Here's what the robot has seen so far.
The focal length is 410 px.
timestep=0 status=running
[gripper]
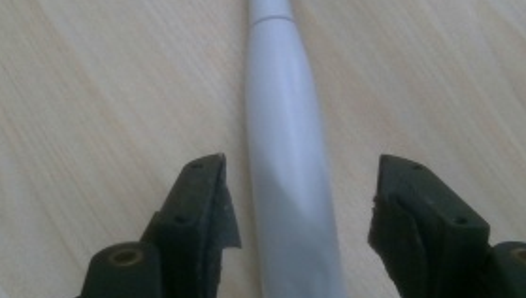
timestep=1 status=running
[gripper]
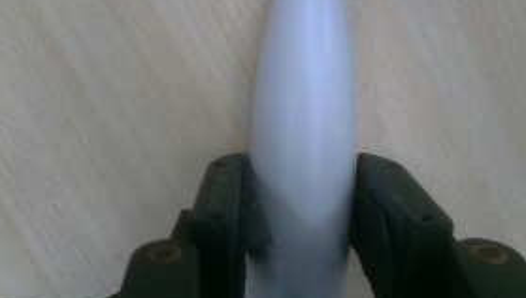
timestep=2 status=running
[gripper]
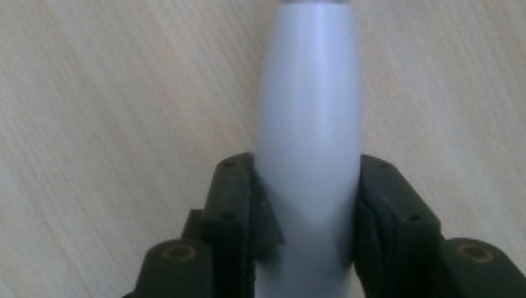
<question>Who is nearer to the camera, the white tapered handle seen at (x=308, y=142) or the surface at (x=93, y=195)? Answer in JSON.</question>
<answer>{"value": "white tapered handle seen at (x=308, y=142)"}</answer>
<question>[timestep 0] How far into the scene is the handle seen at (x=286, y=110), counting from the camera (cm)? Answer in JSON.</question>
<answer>{"value_cm": 13.4}</answer>
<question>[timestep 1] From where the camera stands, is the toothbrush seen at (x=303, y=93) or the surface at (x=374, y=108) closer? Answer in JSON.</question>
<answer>{"value": "toothbrush seen at (x=303, y=93)"}</answer>
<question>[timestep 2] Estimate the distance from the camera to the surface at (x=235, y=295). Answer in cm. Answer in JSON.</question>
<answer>{"value_cm": 7.3}</answer>
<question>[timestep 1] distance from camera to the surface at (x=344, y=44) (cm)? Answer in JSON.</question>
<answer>{"value_cm": 8.3}</answer>
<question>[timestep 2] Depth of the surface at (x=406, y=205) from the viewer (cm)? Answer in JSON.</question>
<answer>{"value_cm": 7.8}</answer>
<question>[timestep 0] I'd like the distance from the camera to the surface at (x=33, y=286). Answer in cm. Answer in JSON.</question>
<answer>{"value_cm": 12.7}</answer>
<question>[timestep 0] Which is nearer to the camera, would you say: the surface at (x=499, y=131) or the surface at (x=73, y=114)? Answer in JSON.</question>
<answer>{"value": "surface at (x=73, y=114)"}</answer>
